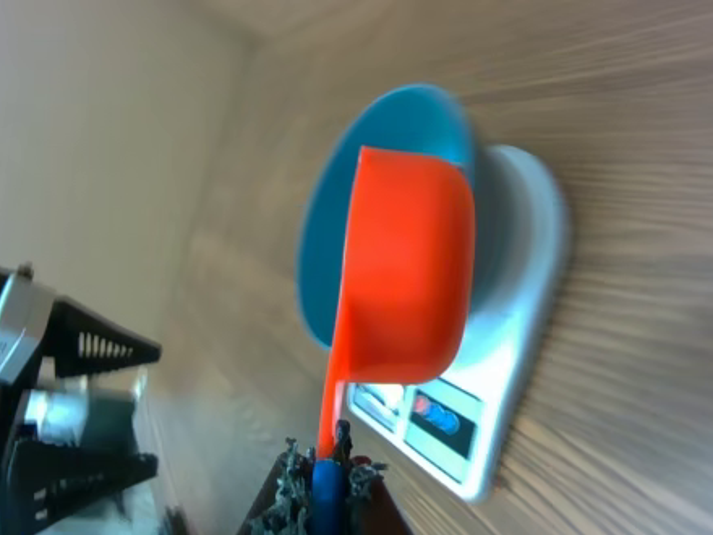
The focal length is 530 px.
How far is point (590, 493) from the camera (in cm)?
26.9
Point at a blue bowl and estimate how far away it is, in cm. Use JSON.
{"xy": [412, 122], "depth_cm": 35.0}
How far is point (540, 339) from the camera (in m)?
0.32
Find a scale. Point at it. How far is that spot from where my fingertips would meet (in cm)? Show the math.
Where the fingertips would meet: pixel (339, 482), depth ≈ 9.5 cm
Scale: pixel (444, 419), depth ≈ 34.0 cm
Ahead = object depth - fingertip depth = 34.0 - 9.5 = 24.5 cm
Right of the fingertips ≈ 6.7 cm
Down from the fingertips ≈ 4.9 cm
Total distance = sqrt(ahead^2 + right^2 + down^2) = sqrt(24.5^2 + 6.7^2 + 4.9^2) = 25.9 cm
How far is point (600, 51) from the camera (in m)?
0.34
